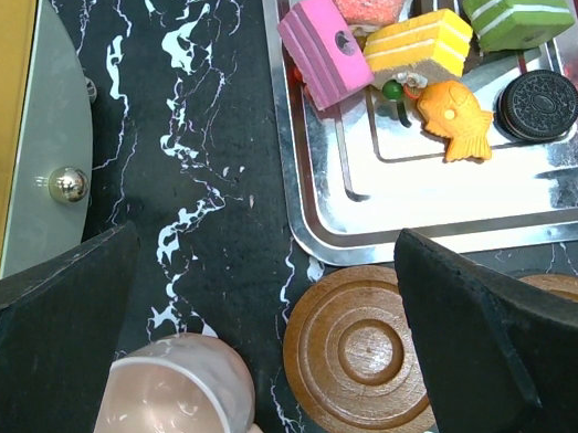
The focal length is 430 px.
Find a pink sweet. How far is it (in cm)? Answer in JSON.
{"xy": [317, 39], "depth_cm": 26.8}
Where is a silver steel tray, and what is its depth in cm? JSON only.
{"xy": [367, 177], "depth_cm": 29.7}
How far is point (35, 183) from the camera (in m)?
0.244
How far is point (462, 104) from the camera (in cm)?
27.7
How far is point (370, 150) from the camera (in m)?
0.299
